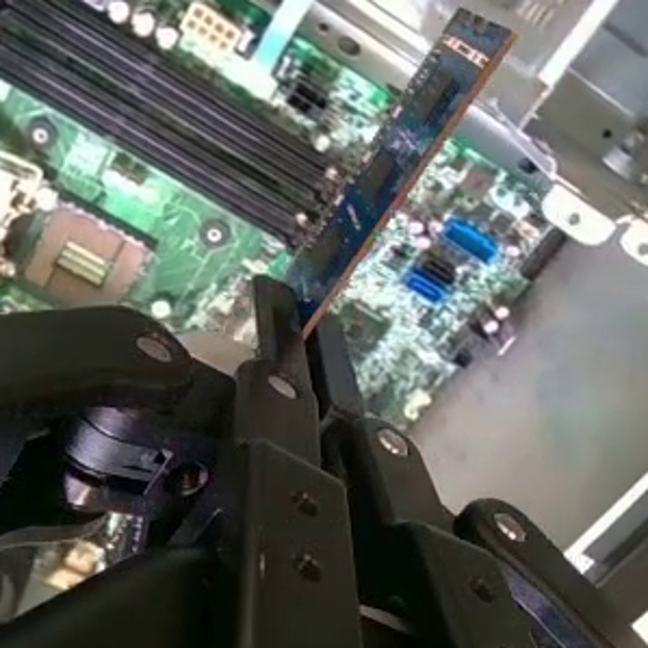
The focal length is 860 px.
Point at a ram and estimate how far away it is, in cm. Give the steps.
Pixel: (395, 174)
Edge pixels: (307, 299), (487, 21)
Span in the image = √((487 − 307)² + (299 − 21)²) = 331 px
Real span ≈ 5.4 cm
Distance from the camera = focal length × real span / span in the image = 860 × 5.4 / 331 = 14.0 cm
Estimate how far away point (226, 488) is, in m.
0.097
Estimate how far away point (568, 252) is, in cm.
33.7
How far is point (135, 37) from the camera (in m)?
0.297
